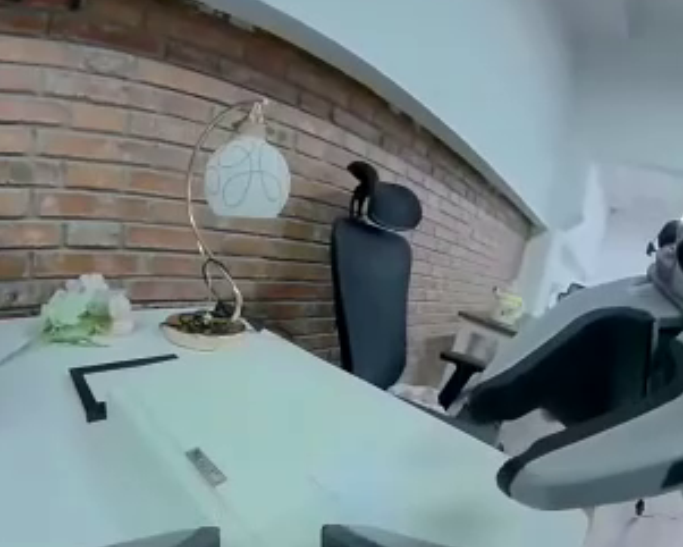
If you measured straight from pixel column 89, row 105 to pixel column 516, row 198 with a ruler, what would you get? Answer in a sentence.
The direct distance between pixel column 89, row 105 and pixel column 516, row 198 works out to 205.1 centimeters.
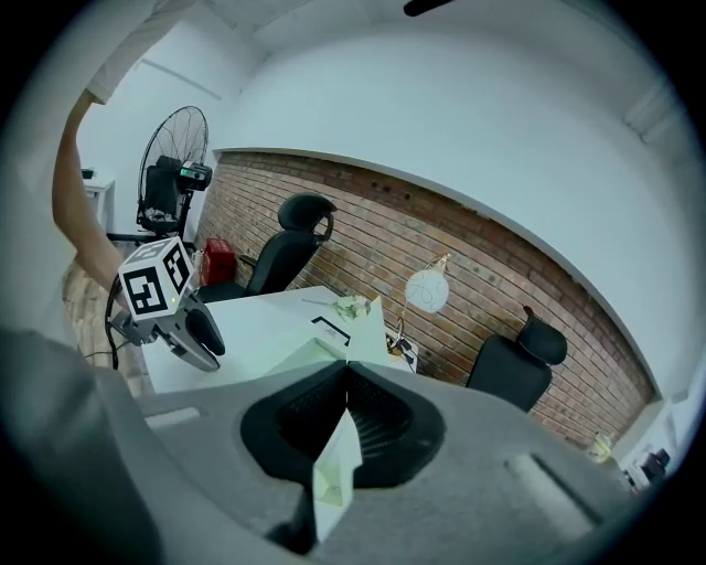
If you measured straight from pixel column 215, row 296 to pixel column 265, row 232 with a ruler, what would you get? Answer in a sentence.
The direct distance between pixel column 215, row 296 and pixel column 265, row 232 works out to 59.0 centimeters.
